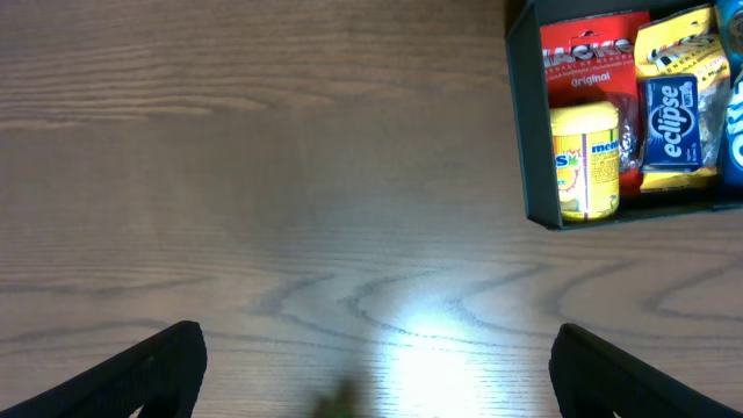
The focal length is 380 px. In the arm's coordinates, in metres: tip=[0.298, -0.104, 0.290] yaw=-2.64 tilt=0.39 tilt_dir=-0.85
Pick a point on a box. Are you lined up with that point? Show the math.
Box: pixel (538, 170)
Spot straight below the gripper: (398, 219)
Error right in the picture: about 0.124 m
Error up in the picture: about 0.052 m
Picture right, in the arm's axes = (cos(yaw), sin(yaw)) = (cos(-2.64), sin(-2.64)) = (-0.877, -0.481)
Picture up, in the arm's axes = (-sin(yaw), cos(yaw)) = (0.481, -0.877)
Move = error right * picture right + error up * picture up = 0.124 * (-0.877, -0.481) + 0.052 * (0.481, -0.877) = (-0.084, -0.105) m
Goal = tip + move = (0.298, -0.104) + (-0.084, -0.105) = (0.214, -0.209) m
Length of the move = sqrt((-0.084)^2 + (-0.105)^2) = 0.134 m
Lined up (within 0.02 m)? 0.134 >= 0.02, so no
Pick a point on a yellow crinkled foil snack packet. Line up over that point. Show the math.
Yellow crinkled foil snack packet: pixel (677, 45)
Spot straight below the gripper: (398, 219)
Error right in the picture: about 0.232 m
Error up in the picture: about 0.157 m
Picture right, in the arm's axes = (cos(yaw), sin(yaw)) = (cos(-2.64), sin(-2.64)) = (-0.877, -0.481)
Picture up, in the arm's axes = (-sin(yaw), cos(yaw)) = (0.481, -0.877)
Move = error right * picture right + error up * picture up = 0.232 * (-0.877, -0.481) + 0.157 * (0.481, -0.877) = (-0.128, -0.249) m
Goal = tip + move = (0.298, -0.104) + (-0.128, -0.249) = (0.170, -0.353) m
Length of the move = sqrt((-0.128)^2 + (-0.249)^2) = 0.280 m
Lined up to begin with (within 0.02 m)? 0.280 >= 0.02, so no
